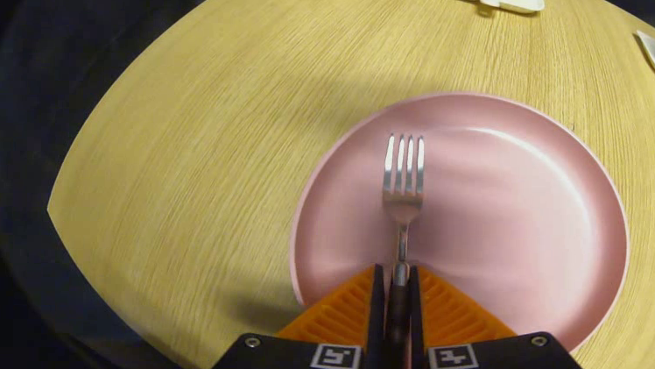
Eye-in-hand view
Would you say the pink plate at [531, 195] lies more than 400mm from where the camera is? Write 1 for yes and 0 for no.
0
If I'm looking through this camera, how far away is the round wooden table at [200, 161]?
It's roughly 221mm from the lens.
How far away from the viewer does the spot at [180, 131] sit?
Roughly 237mm from the viewpoint.
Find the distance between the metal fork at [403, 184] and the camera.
Approximately 171mm.
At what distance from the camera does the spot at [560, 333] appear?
109mm or so.
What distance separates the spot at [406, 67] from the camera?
About 223mm from the camera.
